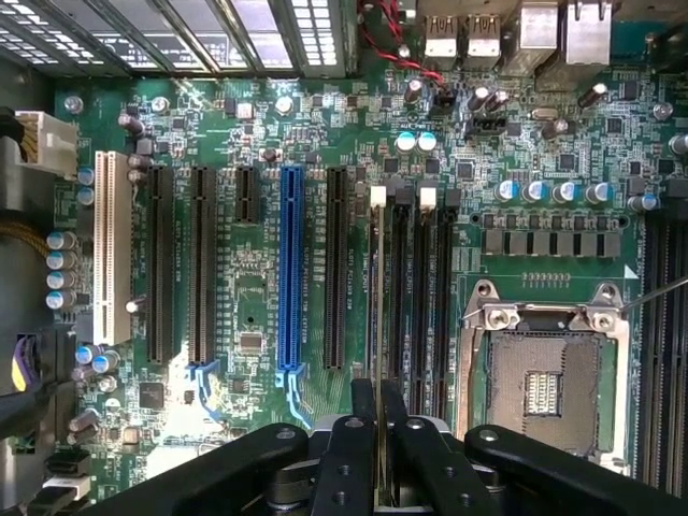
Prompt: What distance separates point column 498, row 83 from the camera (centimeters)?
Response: 19.0 cm.

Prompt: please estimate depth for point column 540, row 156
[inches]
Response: 7.5 in.

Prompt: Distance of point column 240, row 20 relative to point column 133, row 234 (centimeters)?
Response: 10.7 cm.

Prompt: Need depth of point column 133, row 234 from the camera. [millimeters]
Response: 198 mm.

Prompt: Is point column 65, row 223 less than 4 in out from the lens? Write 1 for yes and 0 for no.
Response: 0

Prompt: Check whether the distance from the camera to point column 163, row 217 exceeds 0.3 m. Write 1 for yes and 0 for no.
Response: 0

